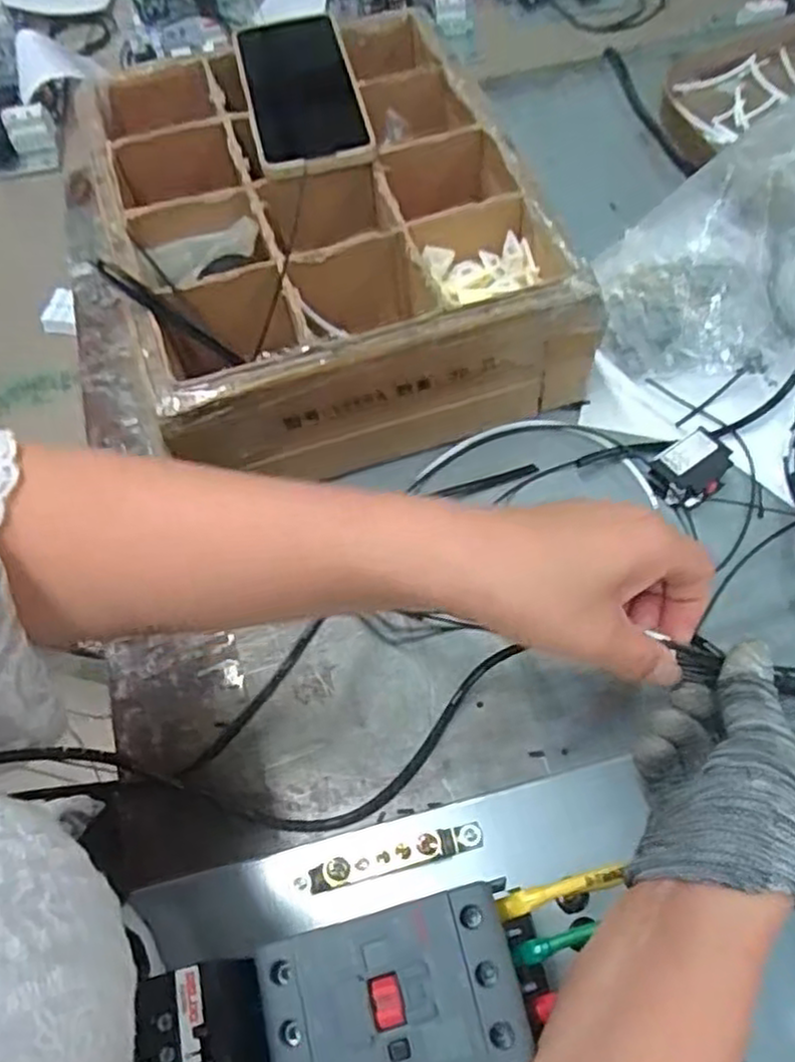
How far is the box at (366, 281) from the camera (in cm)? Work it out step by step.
Edges: (153, 398), (588, 271)
Actual size ~ 32.4 cm
Size in pixels = sqrt((588 - 153)**2 + (398 - 271)**2) = 453 px
Focal length ~ 720 px
Distance = focal length * actual size / size in pixels = 720 * 32.4 / 453 = 51.5 cm
